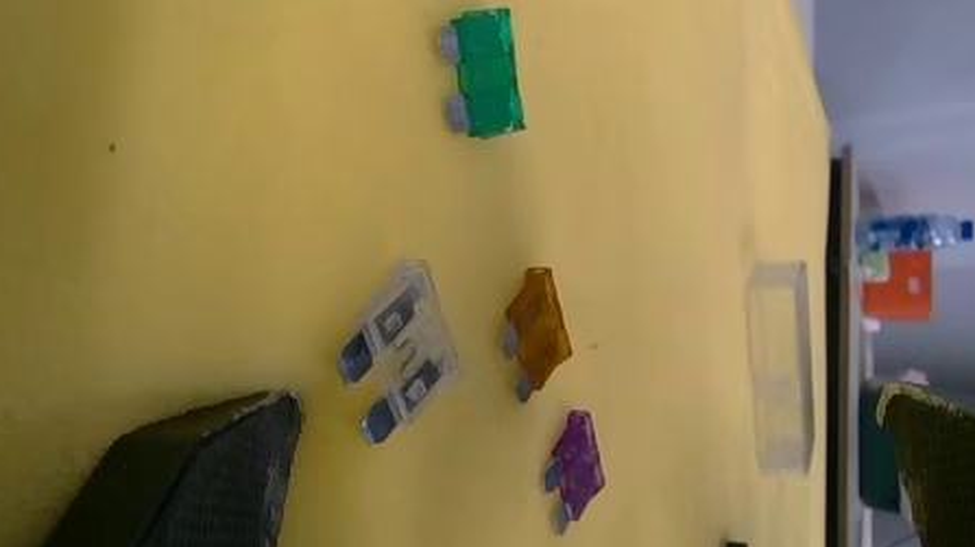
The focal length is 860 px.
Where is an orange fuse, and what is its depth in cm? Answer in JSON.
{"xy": [537, 327], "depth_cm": 15.2}
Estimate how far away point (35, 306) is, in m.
0.068
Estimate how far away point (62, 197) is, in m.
0.071
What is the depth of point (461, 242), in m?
0.132
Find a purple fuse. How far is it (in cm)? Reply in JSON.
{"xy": [574, 467], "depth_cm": 16.8}
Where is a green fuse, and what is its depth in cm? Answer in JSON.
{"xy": [487, 70], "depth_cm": 13.3}
